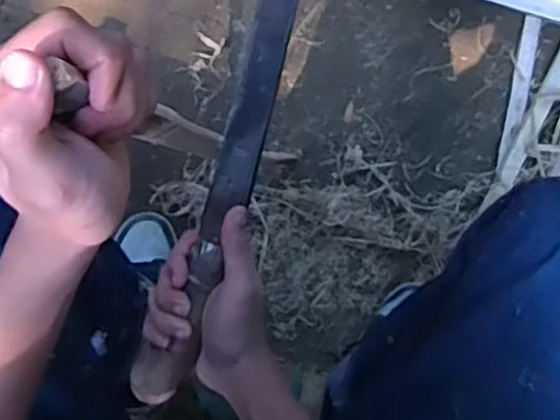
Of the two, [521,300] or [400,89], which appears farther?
[400,89]

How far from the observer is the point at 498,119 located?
1114 millimetres

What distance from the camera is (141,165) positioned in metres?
1.165

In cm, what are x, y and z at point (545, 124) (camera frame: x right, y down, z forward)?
(41.7, -13.4, 108.7)

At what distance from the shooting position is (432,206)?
1.093 meters

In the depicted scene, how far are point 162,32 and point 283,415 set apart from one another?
34.01 inches

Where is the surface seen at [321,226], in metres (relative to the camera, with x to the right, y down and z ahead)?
(0.064, 0.025, 1.090)

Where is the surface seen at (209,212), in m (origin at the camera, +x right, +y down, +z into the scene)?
(-0.050, 0.001, 0.517)

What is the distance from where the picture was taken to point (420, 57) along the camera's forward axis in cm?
115.1

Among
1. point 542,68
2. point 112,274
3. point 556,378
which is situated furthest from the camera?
point 542,68

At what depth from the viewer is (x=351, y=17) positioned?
1.177 m

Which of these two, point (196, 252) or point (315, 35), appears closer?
point (196, 252)

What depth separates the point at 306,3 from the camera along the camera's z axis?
1.191m

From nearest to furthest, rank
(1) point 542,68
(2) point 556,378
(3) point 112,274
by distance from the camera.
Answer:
(2) point 556,378 → (3) point 112,274 → (1) point 542,68

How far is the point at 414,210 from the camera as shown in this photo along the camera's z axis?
1092 millimetres

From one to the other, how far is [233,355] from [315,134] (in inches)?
27.78

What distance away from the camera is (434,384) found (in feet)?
1.650

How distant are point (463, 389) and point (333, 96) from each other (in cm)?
74.2

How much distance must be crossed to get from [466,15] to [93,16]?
632 mm

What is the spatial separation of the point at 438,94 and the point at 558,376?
0.734 m

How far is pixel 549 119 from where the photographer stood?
1.091 m

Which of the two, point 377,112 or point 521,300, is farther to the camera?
point 377,112

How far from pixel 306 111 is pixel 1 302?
874mm
